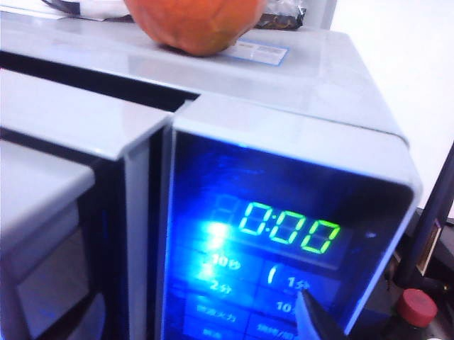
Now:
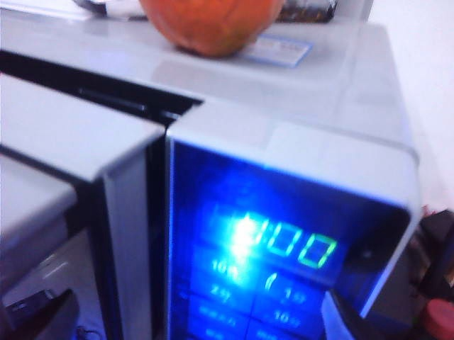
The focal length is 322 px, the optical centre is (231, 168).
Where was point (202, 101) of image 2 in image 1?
[198, 95]
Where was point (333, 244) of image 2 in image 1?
[337, 228]
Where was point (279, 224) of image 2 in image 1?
[283, 212]
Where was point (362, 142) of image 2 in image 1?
[357, 129]
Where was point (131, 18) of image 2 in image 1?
[107, 19]
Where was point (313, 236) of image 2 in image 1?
[316, 221]
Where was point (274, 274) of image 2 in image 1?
[278, 264]
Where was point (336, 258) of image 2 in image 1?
[340, 242]
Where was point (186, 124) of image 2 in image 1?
[187, 114]
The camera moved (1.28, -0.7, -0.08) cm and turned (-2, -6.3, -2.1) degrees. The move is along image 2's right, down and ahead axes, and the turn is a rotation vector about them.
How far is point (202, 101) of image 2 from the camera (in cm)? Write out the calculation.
Same point in image 1: (198, 95)
Lens distortion: small
With the camera's turn undone = (198, 95) rotated by (2, 6.3, 2.1) degrees = (236, 83)
Shift in x = 236 - 202 = 34 px
Pixels from centre = 236 - 231 = 5 px
Depth = (focal length × move right - pixels from centre × move ahead) / shift = (322 × 1.28 - 5 × (-0.08)) / 34 = (412.16 - (-0.4)) / 34 = 412.56 / 34 = 12.1 cm
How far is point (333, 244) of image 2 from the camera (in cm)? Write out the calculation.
Same point in image 1: (337, 228)
Lens distortion: small
With the camera's turn undone = (337, 228) rotated by (2, 6.3, 2.1) degrees = (375, 223)
Shift in x = 375 - 333 = 42 px
Pixels from centre = 375 - 231 = 144 px
Depth = (focal length × move right - pixels from centre × move ahead) / shift = (322 × 1.28 - 144 × (-0.08)) / 42 = (412.16 - (-11.52)) / 42 = 423.68 / 42 = 10.1 cm
